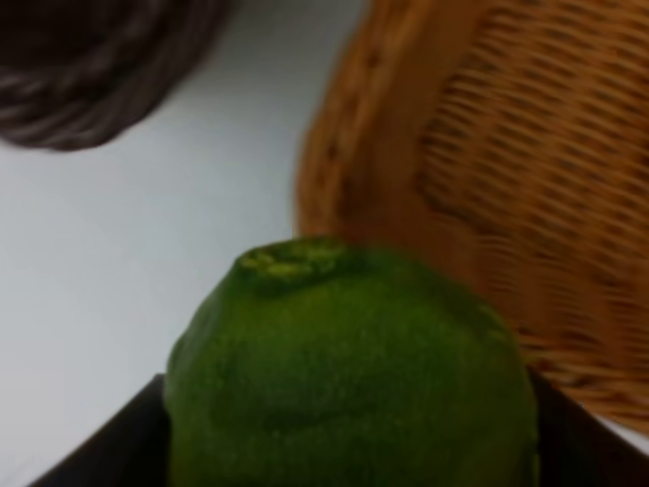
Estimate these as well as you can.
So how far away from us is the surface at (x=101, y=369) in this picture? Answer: 245 millimetres
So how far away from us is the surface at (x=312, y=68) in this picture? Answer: 237 millimetres
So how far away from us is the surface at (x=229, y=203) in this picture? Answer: 240 millimetres
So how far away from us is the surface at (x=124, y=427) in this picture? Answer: 109 millimetres
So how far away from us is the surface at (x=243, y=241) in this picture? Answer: 242 millimetres
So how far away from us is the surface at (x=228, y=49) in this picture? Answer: 235 millimetres
